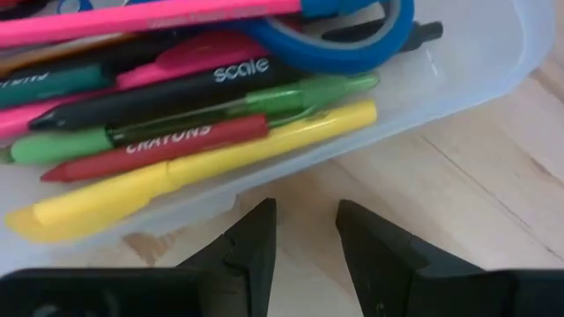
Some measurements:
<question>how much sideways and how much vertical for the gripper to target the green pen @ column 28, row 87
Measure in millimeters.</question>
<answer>86 mm to the left, 46 mm up.</answer>
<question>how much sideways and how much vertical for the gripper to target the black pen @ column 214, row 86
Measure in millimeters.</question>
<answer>32 mm to the left, 46 mm up.</answer>
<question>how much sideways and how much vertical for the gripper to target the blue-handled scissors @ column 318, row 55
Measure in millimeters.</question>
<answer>0 mm to the right, 55 mm up.</answer>
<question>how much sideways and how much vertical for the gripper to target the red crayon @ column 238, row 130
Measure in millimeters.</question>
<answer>25 mm to the left, 32 mm up.</answer>
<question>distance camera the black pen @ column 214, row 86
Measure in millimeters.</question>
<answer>90 mm.</answer>
